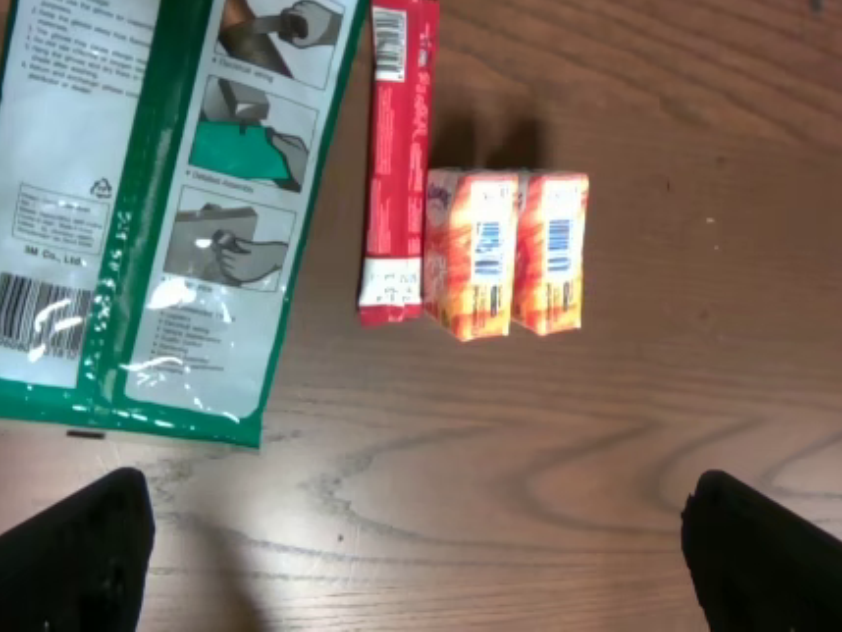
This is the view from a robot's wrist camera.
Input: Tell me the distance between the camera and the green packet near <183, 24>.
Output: 25.9 centimetres
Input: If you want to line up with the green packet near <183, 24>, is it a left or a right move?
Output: Left
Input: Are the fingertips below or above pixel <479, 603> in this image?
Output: Above
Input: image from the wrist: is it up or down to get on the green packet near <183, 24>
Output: Up
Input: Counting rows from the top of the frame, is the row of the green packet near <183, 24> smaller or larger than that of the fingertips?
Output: Smaller
